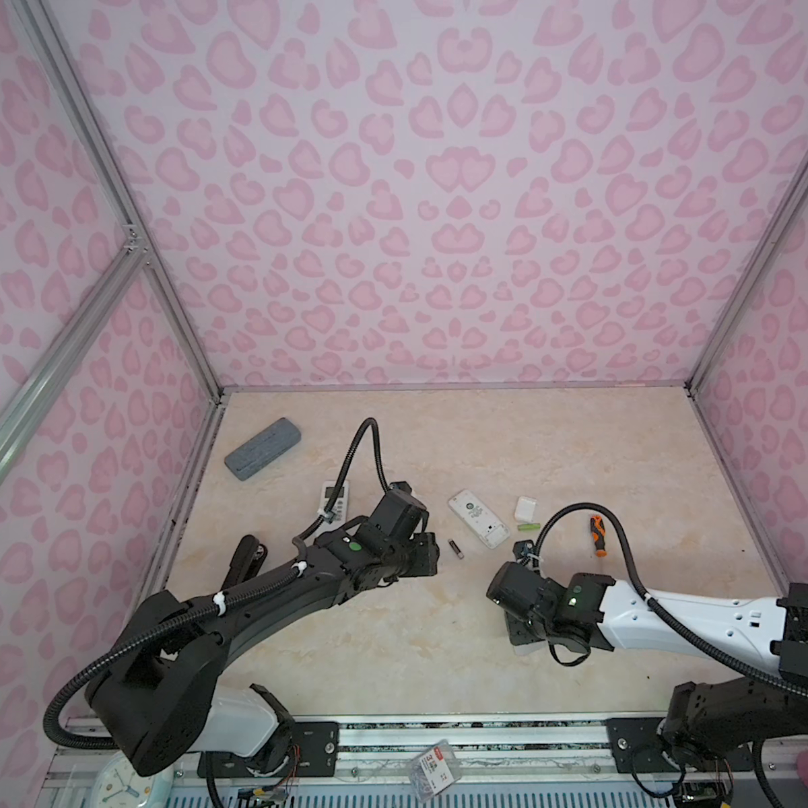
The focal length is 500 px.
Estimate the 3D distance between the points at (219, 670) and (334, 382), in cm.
88.5
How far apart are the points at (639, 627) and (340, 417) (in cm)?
81.2
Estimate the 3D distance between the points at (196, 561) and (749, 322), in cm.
122.7
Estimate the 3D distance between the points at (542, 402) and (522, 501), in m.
0.295
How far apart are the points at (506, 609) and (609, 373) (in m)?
0.779
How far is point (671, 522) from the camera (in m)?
1.009
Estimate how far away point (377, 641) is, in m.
0.850
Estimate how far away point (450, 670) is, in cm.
82.1
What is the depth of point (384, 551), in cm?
65.5
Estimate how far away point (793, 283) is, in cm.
95.4
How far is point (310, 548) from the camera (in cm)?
59.5
